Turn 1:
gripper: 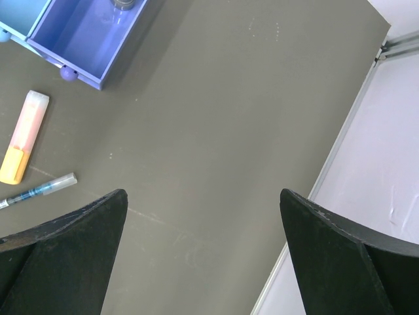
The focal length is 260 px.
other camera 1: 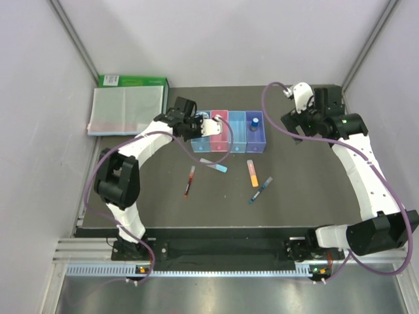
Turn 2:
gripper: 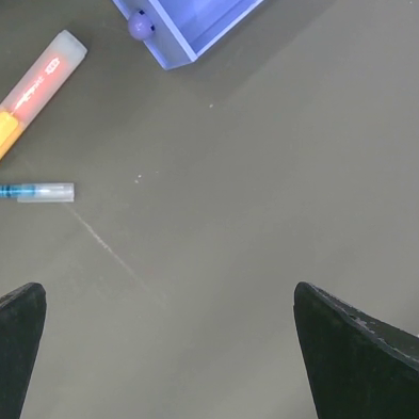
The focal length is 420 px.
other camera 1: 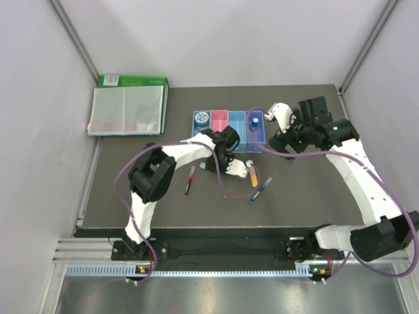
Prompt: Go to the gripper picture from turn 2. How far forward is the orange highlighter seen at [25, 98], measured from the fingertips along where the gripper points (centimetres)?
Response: 19.1

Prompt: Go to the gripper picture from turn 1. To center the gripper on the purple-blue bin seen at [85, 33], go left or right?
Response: left

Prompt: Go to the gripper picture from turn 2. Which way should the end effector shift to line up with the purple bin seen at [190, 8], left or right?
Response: right

